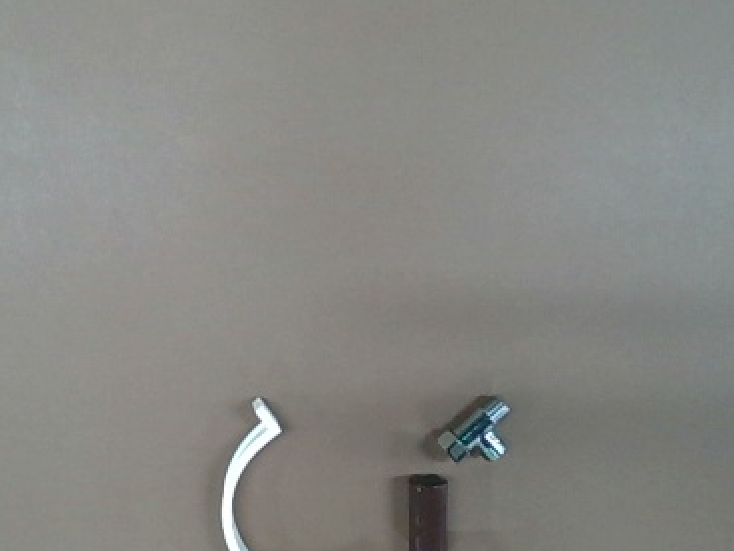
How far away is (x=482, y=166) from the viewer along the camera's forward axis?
0.608 m

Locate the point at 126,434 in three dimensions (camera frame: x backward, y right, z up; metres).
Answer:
(-0.582, -0.186, -0.123)

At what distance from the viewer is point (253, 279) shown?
58.8cm

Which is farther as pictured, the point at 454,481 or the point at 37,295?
the point at 454,481

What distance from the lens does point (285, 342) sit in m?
0.595

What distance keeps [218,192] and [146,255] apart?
72mm

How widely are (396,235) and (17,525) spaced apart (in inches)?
14.66

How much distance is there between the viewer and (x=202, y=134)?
0.575m

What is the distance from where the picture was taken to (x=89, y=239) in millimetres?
568

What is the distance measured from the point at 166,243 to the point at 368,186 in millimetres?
157

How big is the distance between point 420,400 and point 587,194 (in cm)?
20.1

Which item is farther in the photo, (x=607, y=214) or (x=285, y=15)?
(x=607, y=214)

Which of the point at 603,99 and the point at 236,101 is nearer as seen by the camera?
the point at 236,101

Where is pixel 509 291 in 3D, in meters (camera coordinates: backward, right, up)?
(-0.617, 0.107, -0.013)

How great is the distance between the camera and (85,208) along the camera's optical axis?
0.566 m

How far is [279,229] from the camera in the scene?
58.9 centimetres

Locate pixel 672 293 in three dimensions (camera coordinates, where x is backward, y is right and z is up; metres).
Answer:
(-0.636, 0.233, -0.015)

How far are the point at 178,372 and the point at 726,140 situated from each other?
45.1cm

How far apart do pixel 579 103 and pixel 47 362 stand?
0.447 m

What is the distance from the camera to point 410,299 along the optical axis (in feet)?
1.991

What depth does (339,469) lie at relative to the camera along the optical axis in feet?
1.995
